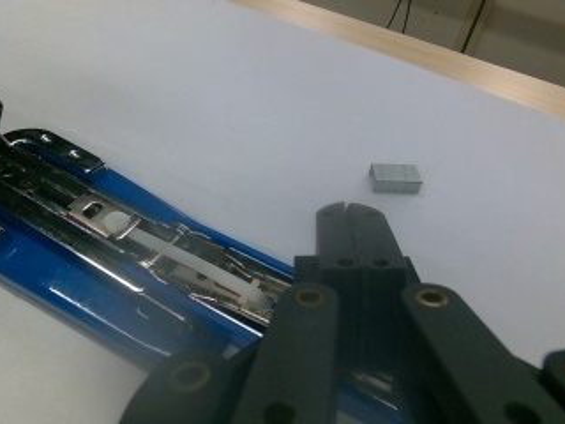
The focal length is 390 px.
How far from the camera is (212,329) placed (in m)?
0.113

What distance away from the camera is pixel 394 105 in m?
0.239

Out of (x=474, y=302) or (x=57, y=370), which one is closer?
(x=57, y=370)

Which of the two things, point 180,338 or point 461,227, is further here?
point 461,227

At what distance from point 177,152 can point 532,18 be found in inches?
53.53

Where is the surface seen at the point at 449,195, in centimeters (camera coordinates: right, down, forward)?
(8.5, -0.9, 18.8)

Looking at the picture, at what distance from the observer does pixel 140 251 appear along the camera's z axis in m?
0.119

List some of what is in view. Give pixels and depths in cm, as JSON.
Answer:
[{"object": "staples", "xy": [396, 177], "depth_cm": 18.3}]

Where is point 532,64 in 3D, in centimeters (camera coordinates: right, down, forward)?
(82.3, -48.6, 119.5)

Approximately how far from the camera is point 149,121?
21.2 cm

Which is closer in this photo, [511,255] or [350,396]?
[350,396]

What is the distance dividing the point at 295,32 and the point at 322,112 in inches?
4.15

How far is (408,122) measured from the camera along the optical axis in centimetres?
22.8

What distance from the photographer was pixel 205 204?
174 mm

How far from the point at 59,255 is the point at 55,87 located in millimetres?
136

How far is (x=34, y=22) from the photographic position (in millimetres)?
277

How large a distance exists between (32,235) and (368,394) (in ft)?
0.402

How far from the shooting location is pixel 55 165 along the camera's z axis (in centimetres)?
16.3
